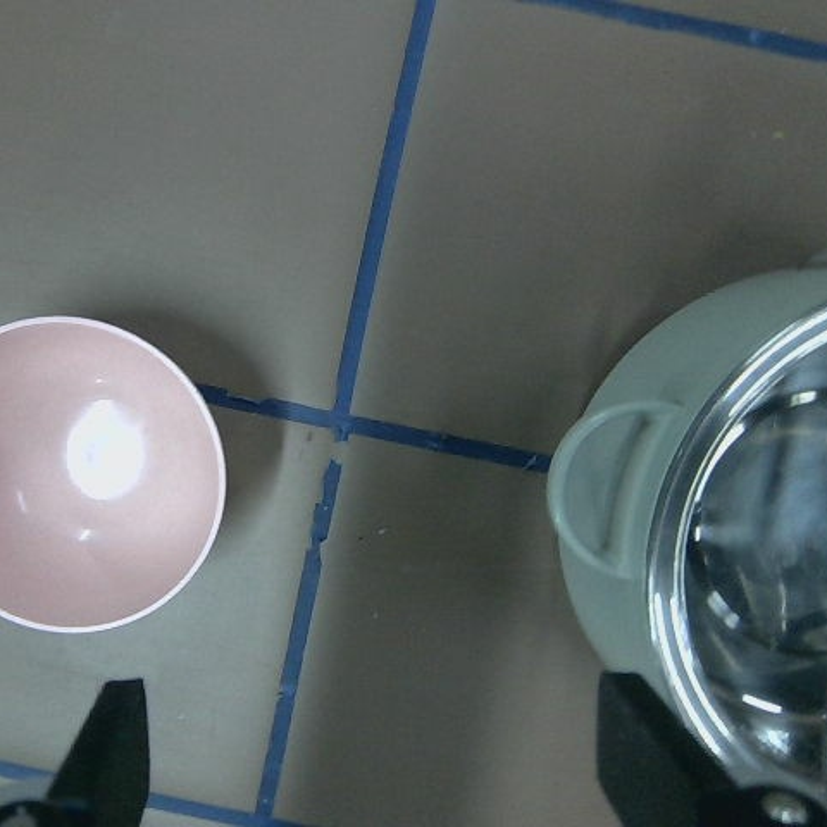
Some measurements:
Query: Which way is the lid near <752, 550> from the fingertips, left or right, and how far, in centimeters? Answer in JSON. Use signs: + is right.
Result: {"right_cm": 19.6}
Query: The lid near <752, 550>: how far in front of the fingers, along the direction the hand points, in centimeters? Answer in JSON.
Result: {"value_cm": 21.0}
